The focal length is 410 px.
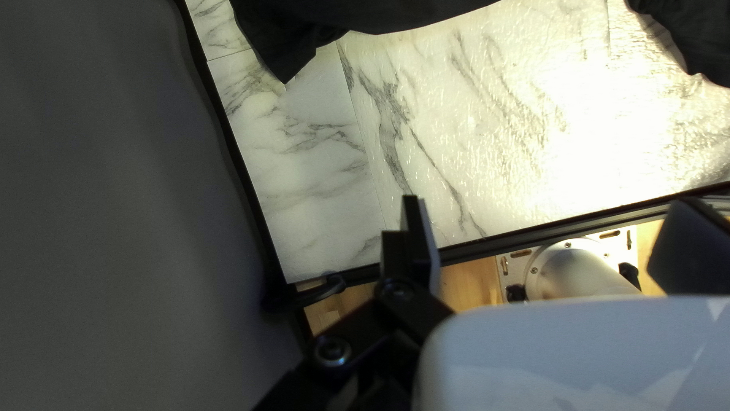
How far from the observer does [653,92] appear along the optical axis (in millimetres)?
497

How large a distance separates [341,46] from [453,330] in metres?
0.468

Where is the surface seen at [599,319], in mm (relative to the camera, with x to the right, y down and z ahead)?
(44, 19, 79)

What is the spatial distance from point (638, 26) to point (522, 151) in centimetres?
18.3

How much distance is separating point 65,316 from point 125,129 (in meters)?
0.168

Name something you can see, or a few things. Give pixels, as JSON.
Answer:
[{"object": "shirt", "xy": [380, 13]}]

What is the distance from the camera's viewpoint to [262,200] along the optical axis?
553mm

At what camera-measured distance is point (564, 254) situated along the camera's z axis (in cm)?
53.2

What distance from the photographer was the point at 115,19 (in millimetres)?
383

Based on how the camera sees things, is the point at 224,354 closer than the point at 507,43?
Yes

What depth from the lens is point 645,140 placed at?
516mm

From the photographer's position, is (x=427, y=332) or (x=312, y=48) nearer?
(x=427, y=332)

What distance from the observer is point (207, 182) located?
47.7 cm

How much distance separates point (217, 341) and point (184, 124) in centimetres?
23.6

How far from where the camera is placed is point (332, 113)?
51.4 centimetres

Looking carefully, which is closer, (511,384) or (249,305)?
(511,384)

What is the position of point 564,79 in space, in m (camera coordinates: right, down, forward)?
(0.233, -0.163, 0.496)

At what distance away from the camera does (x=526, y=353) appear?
7.3cm
